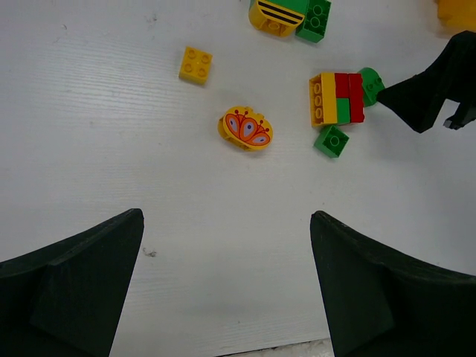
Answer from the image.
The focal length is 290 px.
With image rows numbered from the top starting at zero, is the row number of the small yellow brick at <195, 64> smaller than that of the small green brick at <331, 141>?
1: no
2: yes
2

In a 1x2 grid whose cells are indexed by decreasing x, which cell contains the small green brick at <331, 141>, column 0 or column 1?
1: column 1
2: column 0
2

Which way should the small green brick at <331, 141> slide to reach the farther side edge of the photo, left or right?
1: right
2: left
2

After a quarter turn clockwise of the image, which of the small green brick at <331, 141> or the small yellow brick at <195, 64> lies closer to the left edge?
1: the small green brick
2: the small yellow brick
1

